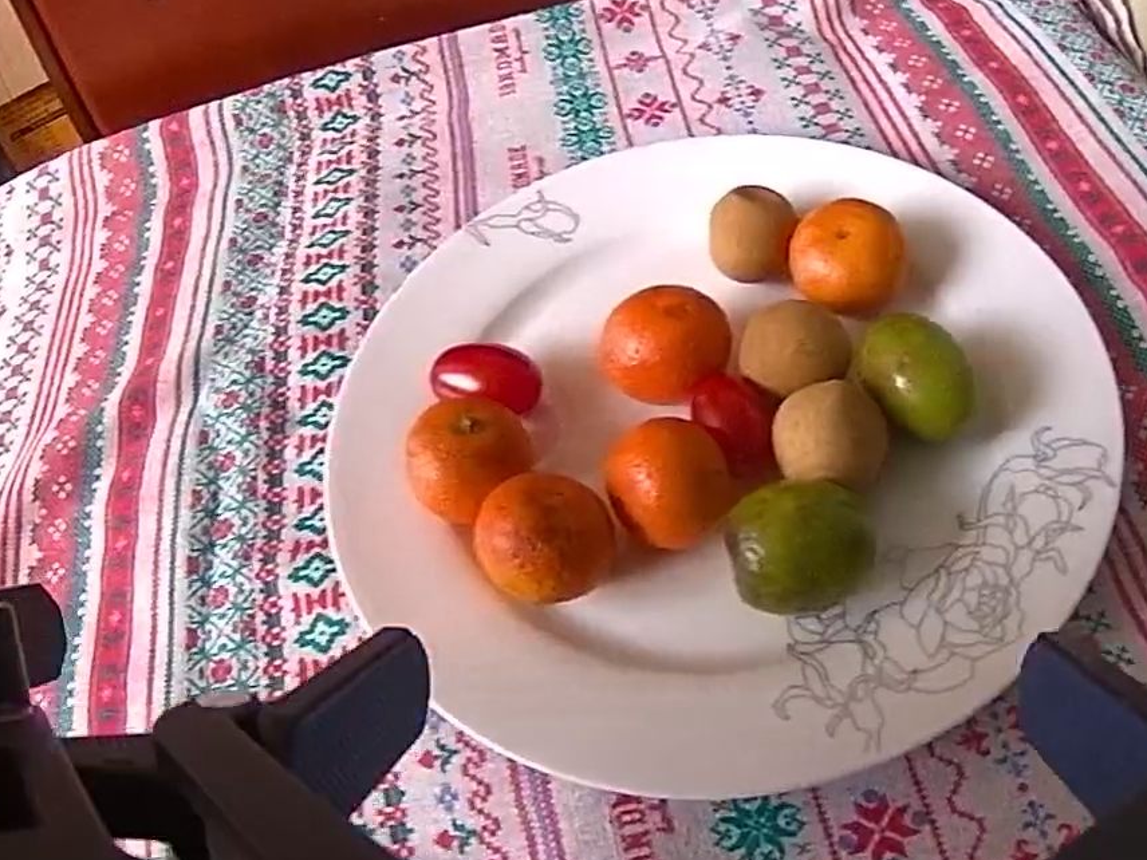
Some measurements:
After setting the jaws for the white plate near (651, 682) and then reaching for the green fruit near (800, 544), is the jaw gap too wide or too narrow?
Too wide
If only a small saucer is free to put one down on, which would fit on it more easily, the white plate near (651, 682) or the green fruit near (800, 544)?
The green fruit
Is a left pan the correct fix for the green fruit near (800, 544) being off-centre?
No
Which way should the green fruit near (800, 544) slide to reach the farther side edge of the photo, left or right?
Left
